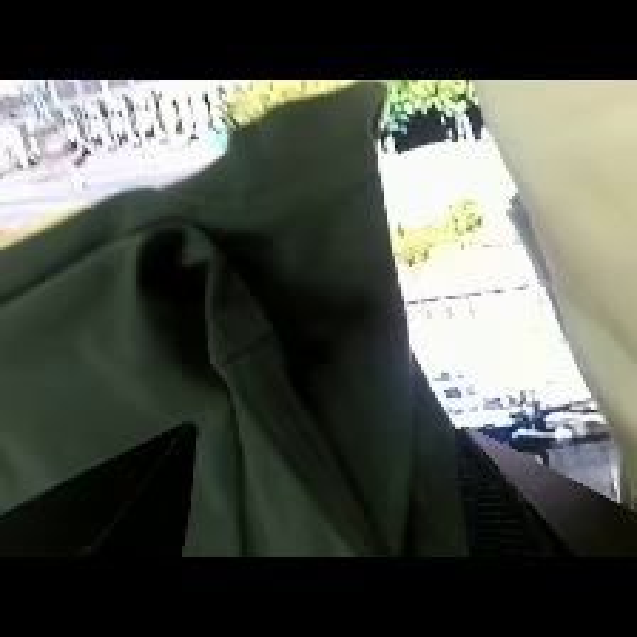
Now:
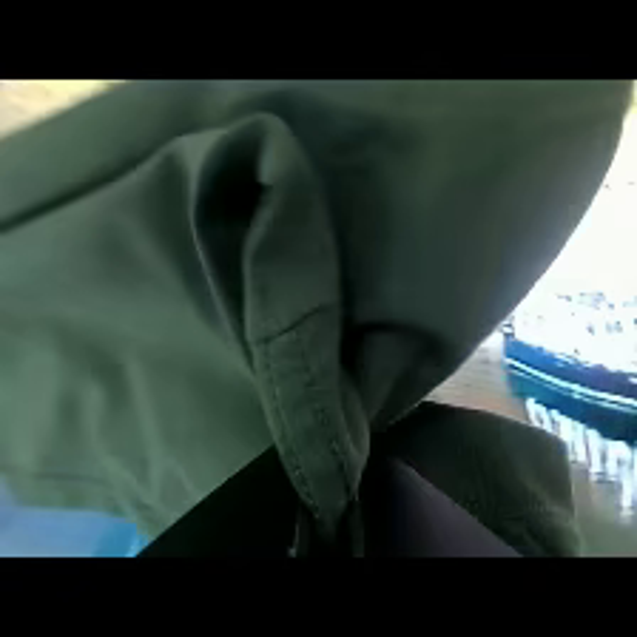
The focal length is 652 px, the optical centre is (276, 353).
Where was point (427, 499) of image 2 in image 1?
on the gripper
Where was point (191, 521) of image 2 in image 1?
on the gripper
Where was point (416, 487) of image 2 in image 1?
on the gripper
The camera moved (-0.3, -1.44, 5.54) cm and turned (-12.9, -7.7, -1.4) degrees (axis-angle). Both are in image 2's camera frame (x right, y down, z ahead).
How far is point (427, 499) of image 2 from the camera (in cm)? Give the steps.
In image 1: it moves with the camera, so can't triangulate
Estimated depth: about 12.4 cm
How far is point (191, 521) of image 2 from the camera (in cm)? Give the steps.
In image 1: it moves with the camera, so can't triangulate
Estimated depth: about 11.3 cm
